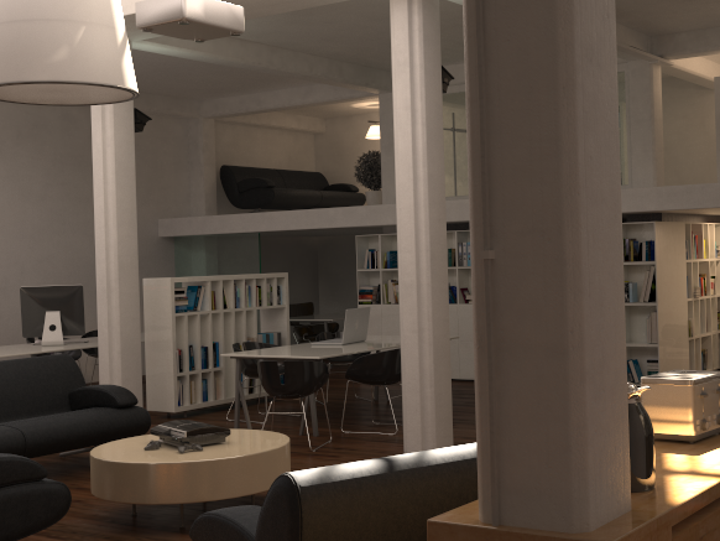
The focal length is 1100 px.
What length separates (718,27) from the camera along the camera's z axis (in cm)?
1578

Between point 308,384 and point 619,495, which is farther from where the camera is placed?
point 308,384

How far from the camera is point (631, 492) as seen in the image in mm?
3991

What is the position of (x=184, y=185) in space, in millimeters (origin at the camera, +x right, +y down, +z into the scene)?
(-3480, -1710, 22259)

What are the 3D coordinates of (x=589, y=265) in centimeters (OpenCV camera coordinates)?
(74, -2, 350)

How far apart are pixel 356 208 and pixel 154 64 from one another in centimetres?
405

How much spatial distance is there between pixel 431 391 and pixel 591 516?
7946 mm

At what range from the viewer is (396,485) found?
5058 mm

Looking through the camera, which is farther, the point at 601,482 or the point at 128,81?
the point at 128,81

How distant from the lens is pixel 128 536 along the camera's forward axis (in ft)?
28.2

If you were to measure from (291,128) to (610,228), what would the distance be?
69.2 feet

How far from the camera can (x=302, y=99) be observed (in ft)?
67.5

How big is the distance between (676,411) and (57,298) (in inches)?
514

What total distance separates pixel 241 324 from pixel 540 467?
41.7 ft

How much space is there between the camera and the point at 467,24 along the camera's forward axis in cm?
364

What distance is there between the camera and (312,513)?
15.8ft

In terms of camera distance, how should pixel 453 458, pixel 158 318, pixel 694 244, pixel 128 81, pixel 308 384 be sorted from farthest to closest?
pixel 694 244 > pixel 158 318 > pixel 308 384 > pixel 128 81 > pixel 453 458

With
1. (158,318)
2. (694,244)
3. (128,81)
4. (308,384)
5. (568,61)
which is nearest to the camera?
(568,61)

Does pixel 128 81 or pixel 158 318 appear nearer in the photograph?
pixel 128 81

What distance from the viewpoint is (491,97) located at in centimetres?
359

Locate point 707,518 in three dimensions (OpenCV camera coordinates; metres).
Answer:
(1.29, 0.92, 4.01)

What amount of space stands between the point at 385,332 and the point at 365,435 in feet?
19.9

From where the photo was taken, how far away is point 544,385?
350 centimetres
